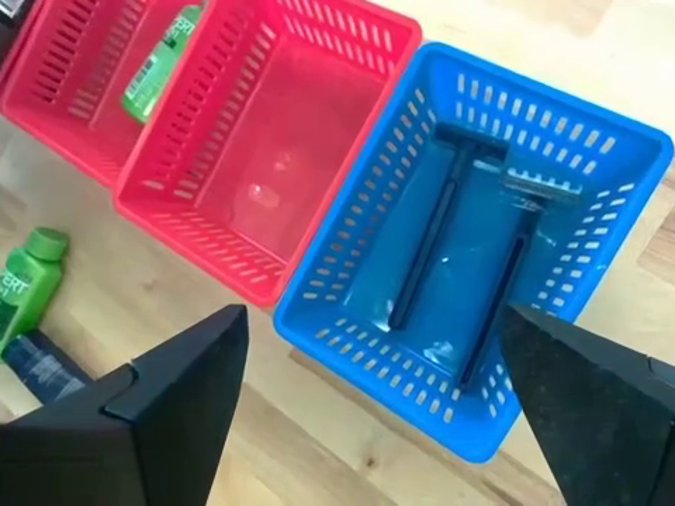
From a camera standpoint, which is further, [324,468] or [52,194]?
[52,194]

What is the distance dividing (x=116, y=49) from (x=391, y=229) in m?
0.234

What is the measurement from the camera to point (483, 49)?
25.7cm

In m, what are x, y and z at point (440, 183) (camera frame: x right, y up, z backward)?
(0.058, 0.039, -0.255)

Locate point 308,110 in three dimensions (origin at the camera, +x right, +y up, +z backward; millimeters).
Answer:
(-18, 88, -282)

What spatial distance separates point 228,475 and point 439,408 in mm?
152

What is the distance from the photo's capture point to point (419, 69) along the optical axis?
21.1cm

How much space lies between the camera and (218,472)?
287 millimetres

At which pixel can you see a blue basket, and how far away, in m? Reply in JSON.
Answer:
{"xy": [625, 183], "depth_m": 0.199}

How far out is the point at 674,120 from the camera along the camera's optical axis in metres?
0.226

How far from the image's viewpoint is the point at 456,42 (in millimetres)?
261

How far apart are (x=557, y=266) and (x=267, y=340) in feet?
0.555

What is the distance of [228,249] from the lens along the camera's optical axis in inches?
10.24

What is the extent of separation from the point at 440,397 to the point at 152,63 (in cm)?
23.2

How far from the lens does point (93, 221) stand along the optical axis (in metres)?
0.328

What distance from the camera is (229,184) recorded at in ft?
0.960

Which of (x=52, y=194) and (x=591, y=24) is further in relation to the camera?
(x=52, y=194)

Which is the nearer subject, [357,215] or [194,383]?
[194,383]
